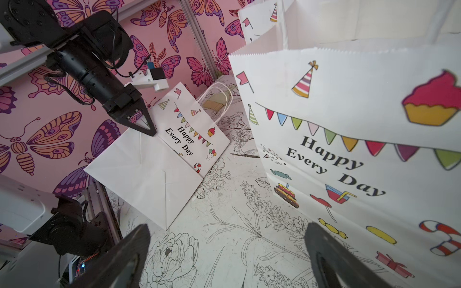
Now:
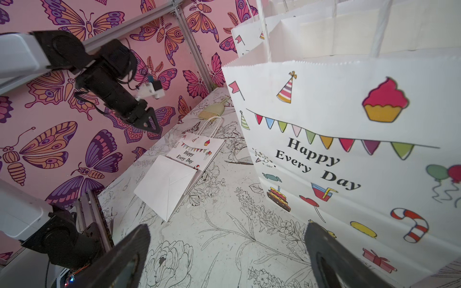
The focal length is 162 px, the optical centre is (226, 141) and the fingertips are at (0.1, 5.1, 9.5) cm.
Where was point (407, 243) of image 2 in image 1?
[434, 255]
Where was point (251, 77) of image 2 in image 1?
[262, 67]
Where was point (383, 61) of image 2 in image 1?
[440, 48]
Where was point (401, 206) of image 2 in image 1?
[435, 218]
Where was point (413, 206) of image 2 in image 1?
[450, 220]
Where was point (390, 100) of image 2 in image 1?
[443, 100]
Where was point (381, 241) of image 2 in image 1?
[401, 248]
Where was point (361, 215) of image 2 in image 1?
[381, 221]
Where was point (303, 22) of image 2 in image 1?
[322, 0]
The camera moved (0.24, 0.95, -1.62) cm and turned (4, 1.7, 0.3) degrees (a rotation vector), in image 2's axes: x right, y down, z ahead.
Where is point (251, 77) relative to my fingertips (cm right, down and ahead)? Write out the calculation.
In image 1: (262, 67)
Lens distortion: small
With the camera's turn undone = (262, 67) rotated by (-4, -1.7, -0.3) degrees = (256, 80)
Disparity in x = 256 - 251 = 5 px, too small to triangulate
Depth ~ 16.5 cm
Right of the camera ~ 2.5 cm
Down from the camera ~ -6.1 cm
From the fingertips = (right, down, depth) - fingertips = (2.5, -6.1, 16.5) - (0.1, 5.1, 9.5) = (2.4, -11.2, 7.0) cm
If I closed now, would that point be between the fingertips? no
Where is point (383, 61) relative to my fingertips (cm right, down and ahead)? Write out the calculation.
In image 1: (440, 48)
Lens distortion: small
With the camera's turn undone = (440, 48) rotated by (-4, -1.7, -0.3) degrees = (420, 64)
Disparity in x = 420 - 383 = 37 px
Pixels from centre = 420 - 226 = 194 px
Depth = (focal length * move right - pixels from centre * move ahead) / disparity = (162 * 0.24 - 194 * (-1.62)) / 37 = (38.88 - (-314.28)) / 37 = 353.16 / 37 = 9.5 cm
Right of the camera ~ 9.3 cm
Down from the camera ~ -4.4 cm
From the fingertips = (right, down, depth) - fingertips = (9.3, -4.4, 9.5) - (0.1, 5.1, 9.5) = (9.2, -9.5, 0.0) cm
If I closed now, would that point be between the fingertips? no
